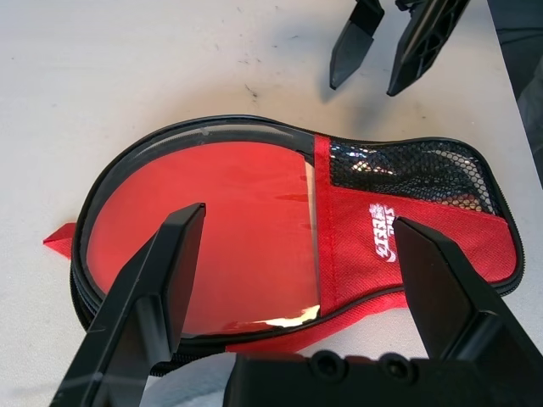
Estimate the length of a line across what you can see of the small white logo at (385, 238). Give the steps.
Real span ≈ 3.7 cm
Edge pixels: (380, 205), (390, 262)
Apparent span = sqrt((390 - 380)^2 + (262 - 205)^2) = 58 px
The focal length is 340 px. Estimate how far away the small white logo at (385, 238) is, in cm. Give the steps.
Distance = focal length * real span / apparent span = 340 * 3.7 / 58 = 21.7 cm
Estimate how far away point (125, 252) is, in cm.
21.6
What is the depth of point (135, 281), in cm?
8.1
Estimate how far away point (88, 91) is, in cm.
31.6
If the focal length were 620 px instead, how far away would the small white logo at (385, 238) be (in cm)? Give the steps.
Distance = focal length * real span / apparent span = 620 * 3.7 / 58 = 39.6 cm
